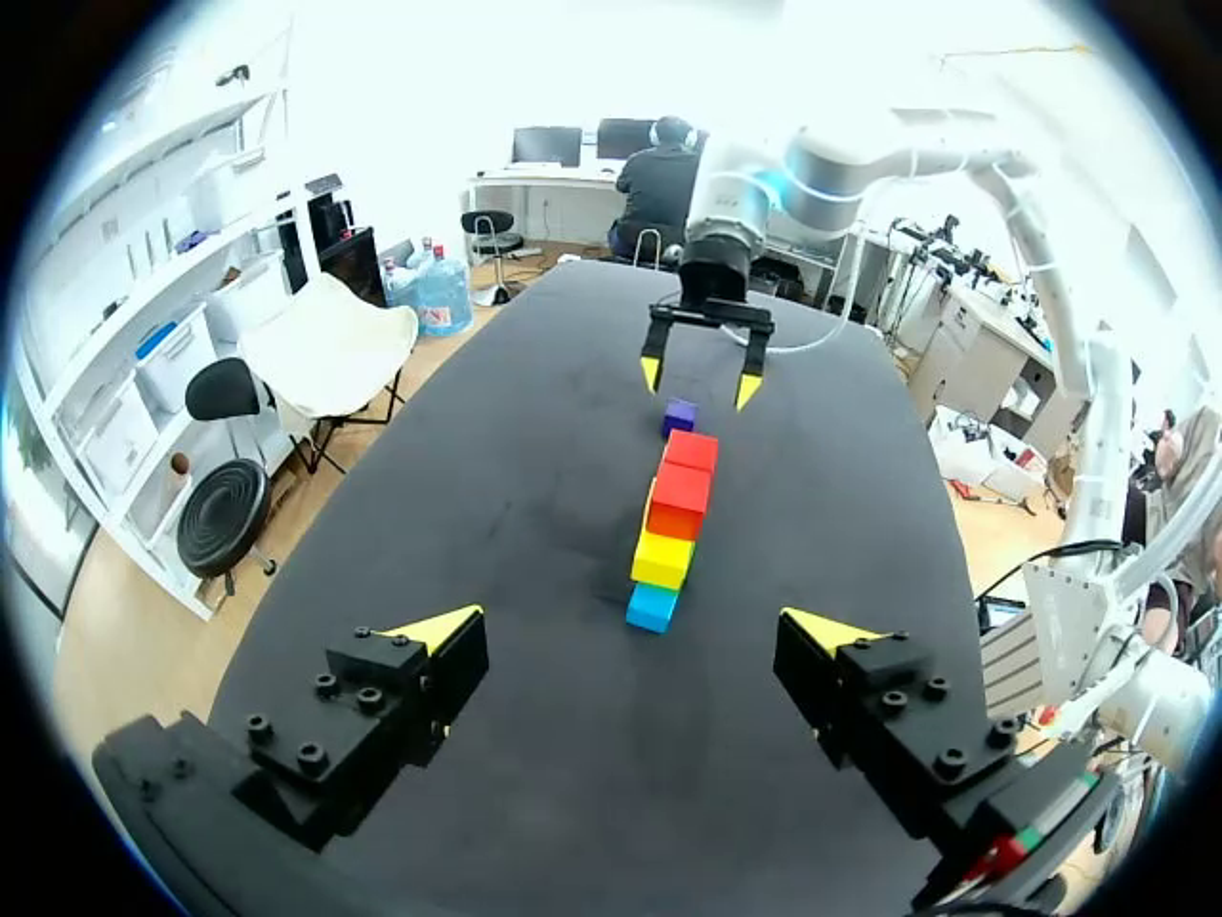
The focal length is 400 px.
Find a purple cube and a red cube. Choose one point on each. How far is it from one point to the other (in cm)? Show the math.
Purple cube: pixel (680, 411), depth ≈ 41.9 cm
Red cube: pixel (680, 488), depth ≈ 22.3 cm
Difference across the image ≈ 7.4 cm
Depth difference = 41.9 - 22.3 = 19.6 cm
Total distance = √(difference across the image² + depth difference²) = √(7.4² + 19.6²) = 21.0 cm
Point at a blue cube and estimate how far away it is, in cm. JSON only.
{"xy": [652, 606], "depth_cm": 26.4}
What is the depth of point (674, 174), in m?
1.569
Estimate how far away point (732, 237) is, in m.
0.354
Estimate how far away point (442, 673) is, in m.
0.074
